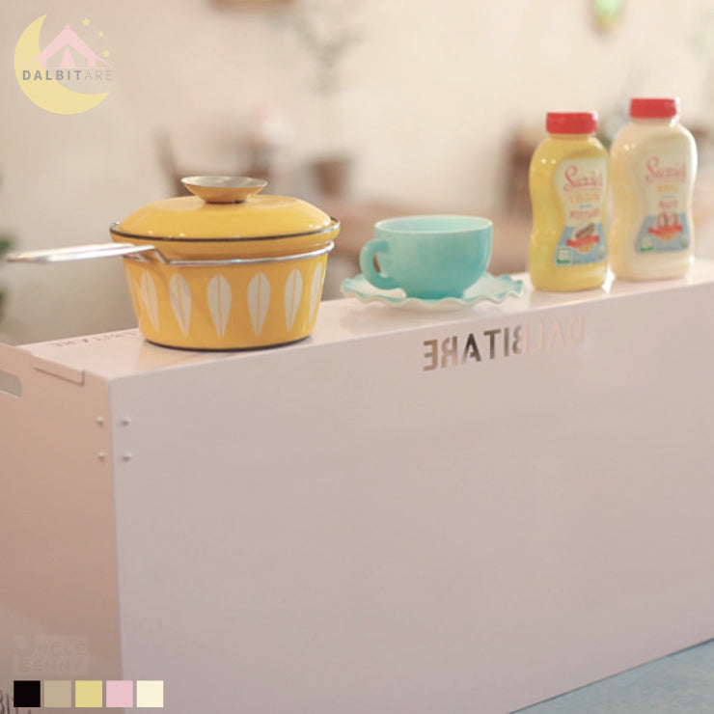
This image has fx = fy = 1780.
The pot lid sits 1.43 m from the camera.
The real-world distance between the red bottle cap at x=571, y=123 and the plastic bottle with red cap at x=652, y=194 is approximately 0.12 m.
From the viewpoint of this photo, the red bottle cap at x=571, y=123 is 1.61 m away.
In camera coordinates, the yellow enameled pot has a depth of 1.41 m.
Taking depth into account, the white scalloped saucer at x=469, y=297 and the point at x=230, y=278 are 0.26 m apart.
